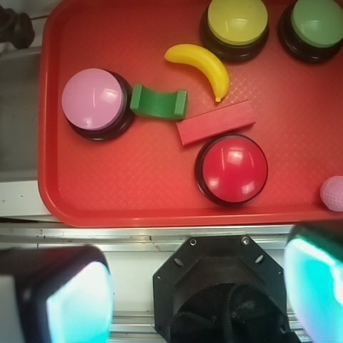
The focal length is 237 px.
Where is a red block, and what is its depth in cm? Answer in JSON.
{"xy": [216, 121], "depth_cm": 27.3}
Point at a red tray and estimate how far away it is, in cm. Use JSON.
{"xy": [91, 194], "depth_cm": 28.5}
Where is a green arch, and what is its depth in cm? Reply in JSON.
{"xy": [159, 102], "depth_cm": 27.5}
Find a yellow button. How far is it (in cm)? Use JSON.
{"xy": [236, 21], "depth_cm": 25.9}
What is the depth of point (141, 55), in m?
0.292
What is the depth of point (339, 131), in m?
0.290
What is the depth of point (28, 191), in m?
0.293
